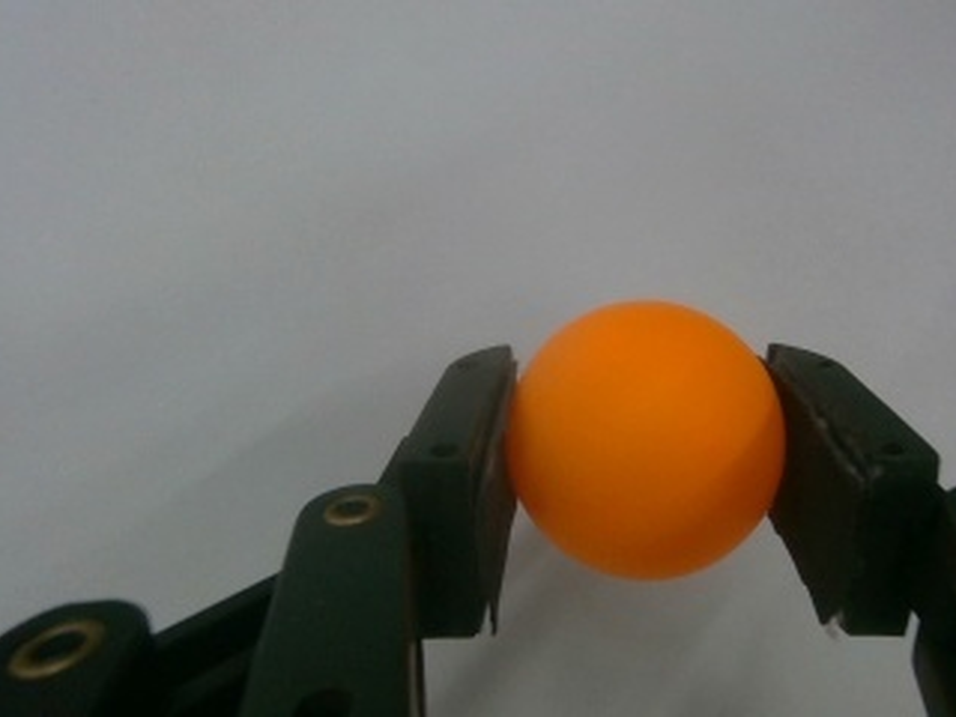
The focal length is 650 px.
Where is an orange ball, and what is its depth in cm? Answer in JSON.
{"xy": [643, 434], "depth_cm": 7.6}
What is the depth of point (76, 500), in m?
0.122
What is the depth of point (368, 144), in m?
0.187
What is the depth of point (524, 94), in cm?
21.3
